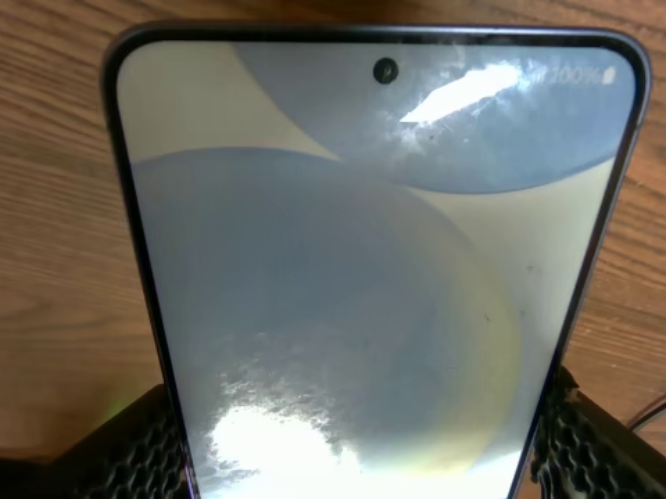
- How much should the hand move in the plane normal to the approach direction to point right at the phone at <373, 250> (inches)?
- 0.2 inches right / 1.6 inches up.
